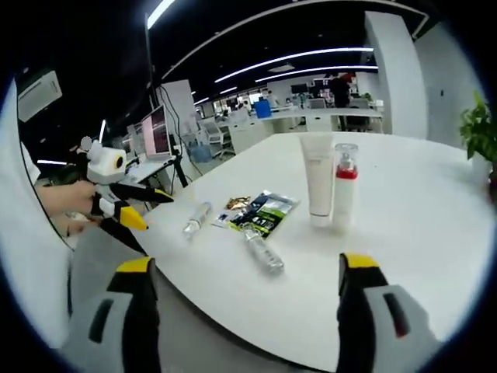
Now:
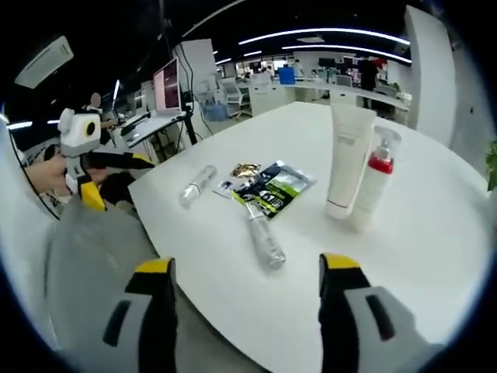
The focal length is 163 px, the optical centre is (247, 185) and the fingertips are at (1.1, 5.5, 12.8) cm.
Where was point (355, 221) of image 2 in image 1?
[337, 226]
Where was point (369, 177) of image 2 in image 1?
[339, 186]
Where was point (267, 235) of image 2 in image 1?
[264, 249]
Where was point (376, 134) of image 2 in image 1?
[337, 151]
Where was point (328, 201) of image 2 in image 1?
[311, 214]
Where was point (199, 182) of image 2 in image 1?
[198, 217]
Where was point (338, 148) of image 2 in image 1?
[310, 170]
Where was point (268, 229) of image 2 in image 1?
[264, 245]
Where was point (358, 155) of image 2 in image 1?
[327, 171]
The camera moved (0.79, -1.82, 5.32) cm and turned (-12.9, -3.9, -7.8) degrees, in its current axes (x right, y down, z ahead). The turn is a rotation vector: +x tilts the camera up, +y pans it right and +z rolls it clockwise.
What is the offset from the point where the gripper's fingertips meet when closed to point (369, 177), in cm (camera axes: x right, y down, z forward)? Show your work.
In image 1: (339, 186)
Lens distortion: too large to triangulate
Depth by eye: about 17.1 cm
Right of the camera: about 16.1 cm
Down from the camera: about -1.0 cm
From the fingertips = (right, down, depth) - fingertips = (16.1, -1.0, 17.1) - (1.1, 5.5, 12.8) = (15.0, -6.5, 4.3) cm
Would the fingertips close on that exact spot? no
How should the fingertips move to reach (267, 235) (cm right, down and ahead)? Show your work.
In image 1: (264, 249)
Lens distortion: too large to triangulate
Depth by eye: about 22.1 cm
Right of the camera: about 2.9 cm
Down from the camera: about 7.1 cm
From the fingertips = (right, down, depth) - fingertips = (2.9, 7.1, 22.1) - (1.1, 5.5, 12.8) = (1.8, 1.6, 9.3) cm
Would the fingertips close on that exact spot? no
